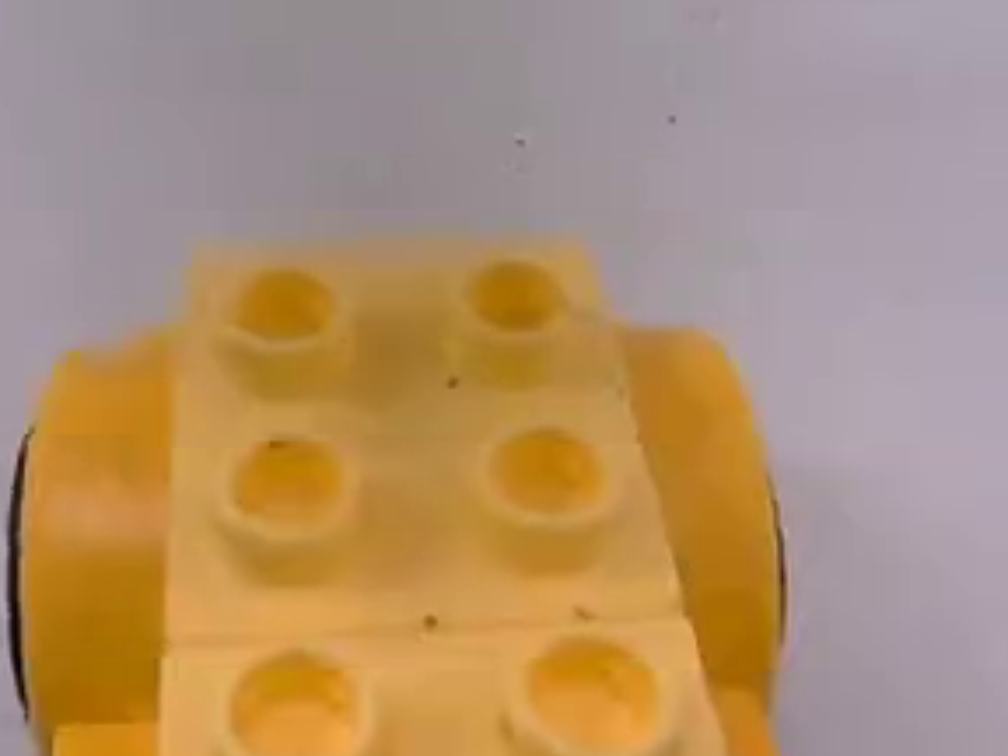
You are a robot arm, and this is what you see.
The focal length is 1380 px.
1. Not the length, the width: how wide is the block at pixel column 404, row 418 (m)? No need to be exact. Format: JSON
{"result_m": 0.03}
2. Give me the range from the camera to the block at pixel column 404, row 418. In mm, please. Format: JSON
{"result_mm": 94}
